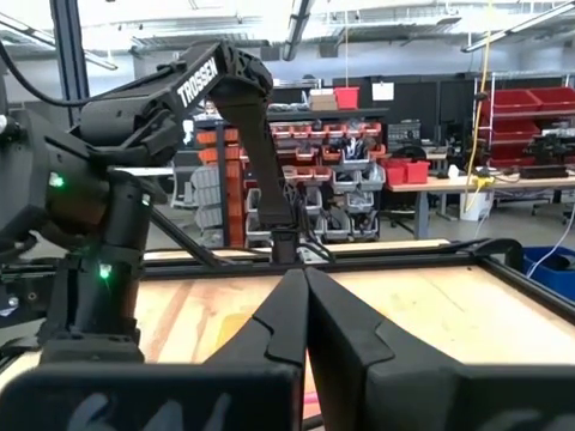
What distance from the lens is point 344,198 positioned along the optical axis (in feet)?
7.687

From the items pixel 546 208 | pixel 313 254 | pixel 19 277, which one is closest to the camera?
pixel 19 277

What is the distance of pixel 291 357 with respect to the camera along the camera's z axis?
60 mm

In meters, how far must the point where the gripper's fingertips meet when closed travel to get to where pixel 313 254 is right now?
0.652

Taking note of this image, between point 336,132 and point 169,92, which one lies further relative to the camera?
point 336,132

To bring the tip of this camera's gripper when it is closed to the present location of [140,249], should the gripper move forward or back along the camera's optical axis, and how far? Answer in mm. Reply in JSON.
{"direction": "forward", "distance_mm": 177}

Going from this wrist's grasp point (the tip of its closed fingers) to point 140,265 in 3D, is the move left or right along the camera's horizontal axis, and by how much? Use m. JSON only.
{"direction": "left", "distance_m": 0.114}

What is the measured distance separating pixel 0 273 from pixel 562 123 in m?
4.326

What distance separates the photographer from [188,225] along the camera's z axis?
3384mm

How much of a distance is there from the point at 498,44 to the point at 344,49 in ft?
6.100

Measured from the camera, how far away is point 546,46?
4.743m

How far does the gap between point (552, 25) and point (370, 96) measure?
250.6 cm

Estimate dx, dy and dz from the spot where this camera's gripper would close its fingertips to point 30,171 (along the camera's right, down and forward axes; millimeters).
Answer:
(-150, -44, 102)

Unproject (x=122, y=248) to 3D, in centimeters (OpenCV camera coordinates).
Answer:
(-11.9, 2.4, 27.3)

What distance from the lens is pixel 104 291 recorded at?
258 millimetres

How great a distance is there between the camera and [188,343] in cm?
49.7

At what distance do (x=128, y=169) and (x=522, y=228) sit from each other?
3903 mm

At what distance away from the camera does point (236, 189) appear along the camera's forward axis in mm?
2601

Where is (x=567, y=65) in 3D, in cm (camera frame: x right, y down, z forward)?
(326.2, -176.0, 472.0)

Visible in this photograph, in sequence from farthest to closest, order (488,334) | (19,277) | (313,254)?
(313,254) → (488,334) → (19,277)

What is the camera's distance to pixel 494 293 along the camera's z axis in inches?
24.34

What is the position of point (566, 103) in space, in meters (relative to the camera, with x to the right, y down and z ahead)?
(2.454, -0.990, 3.563)

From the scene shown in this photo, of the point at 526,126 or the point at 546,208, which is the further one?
the point at 546,208

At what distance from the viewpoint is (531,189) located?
231.7 cm

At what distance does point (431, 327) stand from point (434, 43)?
16.133ft

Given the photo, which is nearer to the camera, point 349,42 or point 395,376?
point 395,376

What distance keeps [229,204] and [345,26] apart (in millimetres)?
3050
